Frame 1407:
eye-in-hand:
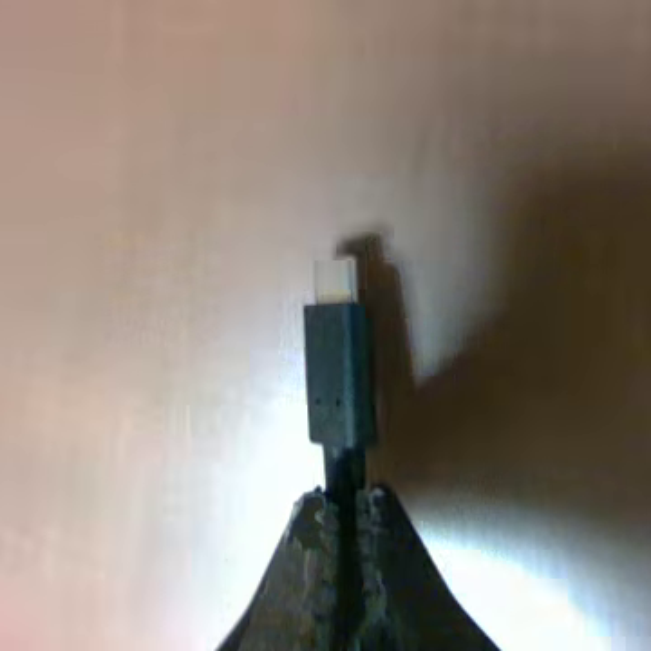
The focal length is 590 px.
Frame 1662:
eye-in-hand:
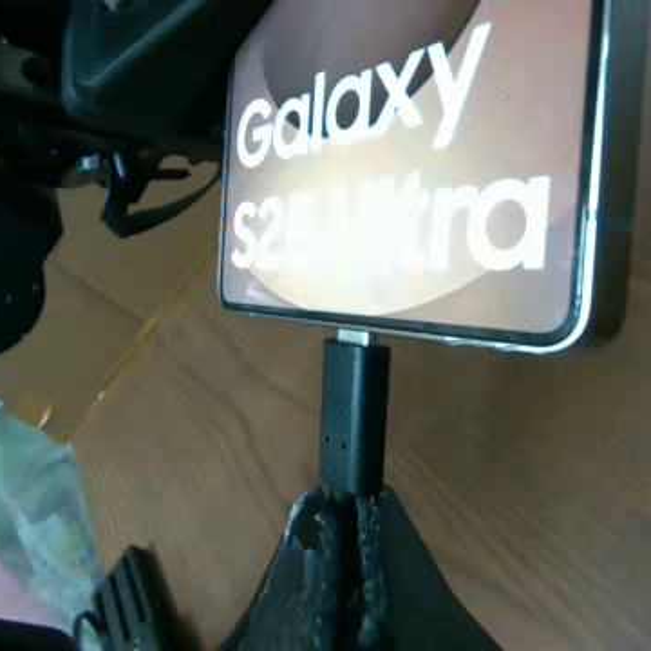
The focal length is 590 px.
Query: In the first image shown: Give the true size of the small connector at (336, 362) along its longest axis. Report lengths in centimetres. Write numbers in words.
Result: three centimetres
